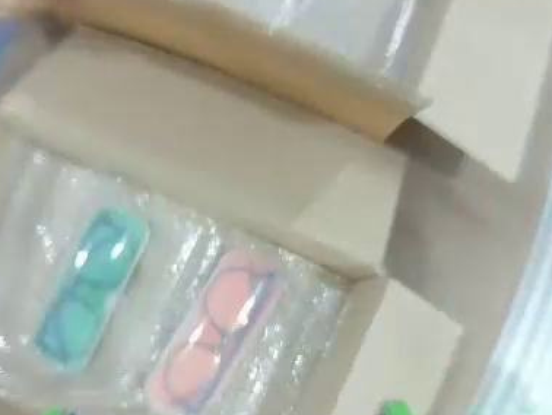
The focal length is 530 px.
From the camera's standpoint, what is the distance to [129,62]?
0.431 m

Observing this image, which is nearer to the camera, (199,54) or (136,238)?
(199,54)

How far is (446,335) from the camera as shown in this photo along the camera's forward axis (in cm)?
43.0

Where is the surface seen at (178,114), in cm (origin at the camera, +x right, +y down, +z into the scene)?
(-7.8, -7.7, 42.7)

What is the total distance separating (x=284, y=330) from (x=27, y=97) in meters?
0.313

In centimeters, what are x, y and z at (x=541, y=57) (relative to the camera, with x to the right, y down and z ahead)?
(27.3, -15.9, 48.6)

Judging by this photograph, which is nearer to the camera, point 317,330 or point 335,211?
point 335,211

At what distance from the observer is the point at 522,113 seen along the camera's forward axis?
0.472 metres

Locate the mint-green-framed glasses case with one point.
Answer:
(89,290)

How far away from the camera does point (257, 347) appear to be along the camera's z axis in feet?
1.541

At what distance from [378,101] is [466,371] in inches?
11.21

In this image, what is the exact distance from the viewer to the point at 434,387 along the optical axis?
43.1 centimetres

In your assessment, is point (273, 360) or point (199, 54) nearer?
point (199, 54)

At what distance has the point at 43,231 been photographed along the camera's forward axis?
47.3 cm

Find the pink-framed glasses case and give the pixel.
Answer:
[213, 338]

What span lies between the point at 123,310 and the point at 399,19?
1.335 feet

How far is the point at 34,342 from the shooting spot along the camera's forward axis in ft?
1.491

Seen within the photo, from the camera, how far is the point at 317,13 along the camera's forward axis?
1.722 ft

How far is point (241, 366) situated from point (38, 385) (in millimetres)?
197
